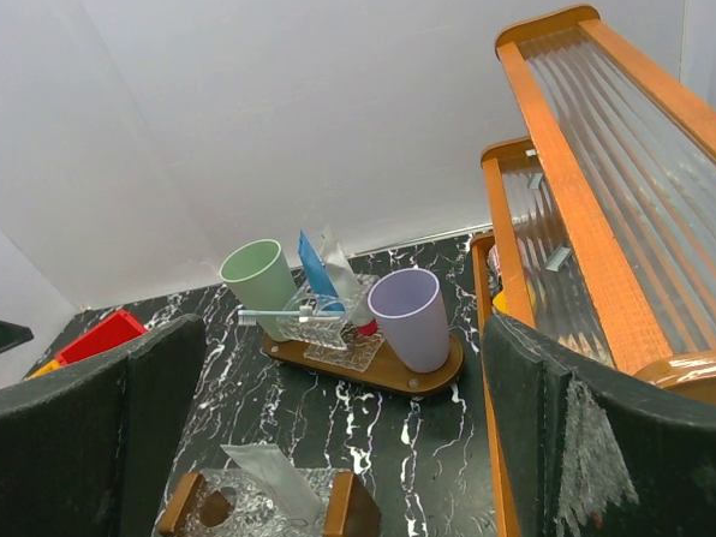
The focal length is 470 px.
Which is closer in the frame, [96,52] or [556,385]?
[556,385]

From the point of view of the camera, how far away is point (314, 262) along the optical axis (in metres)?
0.585

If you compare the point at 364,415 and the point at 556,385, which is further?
the point at 364,415

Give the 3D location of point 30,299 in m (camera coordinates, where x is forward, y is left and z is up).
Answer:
(0.968, 0.667, -0.064)

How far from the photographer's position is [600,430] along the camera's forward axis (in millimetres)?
78

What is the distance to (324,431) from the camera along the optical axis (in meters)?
0.558

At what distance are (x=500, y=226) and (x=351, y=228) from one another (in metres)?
0.393

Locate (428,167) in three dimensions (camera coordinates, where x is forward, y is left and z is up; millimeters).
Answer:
(759, -113, 162)

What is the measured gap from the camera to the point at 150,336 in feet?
0.381

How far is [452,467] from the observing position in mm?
470

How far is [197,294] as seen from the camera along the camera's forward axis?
91.4 cm

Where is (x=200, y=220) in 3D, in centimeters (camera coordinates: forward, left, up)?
(87.5, 29.1, 8.8)

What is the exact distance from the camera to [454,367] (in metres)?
0.531

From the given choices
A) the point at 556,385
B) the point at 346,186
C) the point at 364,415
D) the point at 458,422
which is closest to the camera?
the point at 556,385

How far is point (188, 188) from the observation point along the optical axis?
836 millimetres

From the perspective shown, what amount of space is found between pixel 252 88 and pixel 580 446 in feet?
2.395

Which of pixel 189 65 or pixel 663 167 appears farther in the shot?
pixel 189 65

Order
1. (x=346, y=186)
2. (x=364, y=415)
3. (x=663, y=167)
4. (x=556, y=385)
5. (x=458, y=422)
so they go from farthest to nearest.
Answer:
1. (x=346, y=186)
2. (x=364, y=415)
3. (x=458, y=422)
4. (x=663, y=167)
5. (x=556, y=385)

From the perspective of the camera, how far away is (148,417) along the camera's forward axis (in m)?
0.108

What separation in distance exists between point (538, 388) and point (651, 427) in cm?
4.0

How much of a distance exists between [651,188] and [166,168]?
758 mm

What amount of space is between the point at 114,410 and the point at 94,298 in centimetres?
107.3

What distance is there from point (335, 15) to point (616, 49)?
15.06 inches
